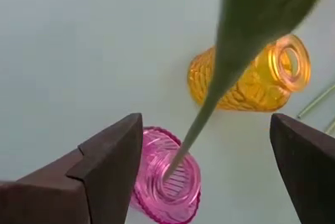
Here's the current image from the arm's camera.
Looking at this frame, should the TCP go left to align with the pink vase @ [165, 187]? yes
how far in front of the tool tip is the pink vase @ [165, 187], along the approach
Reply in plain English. About 1.6 inches along the axis.
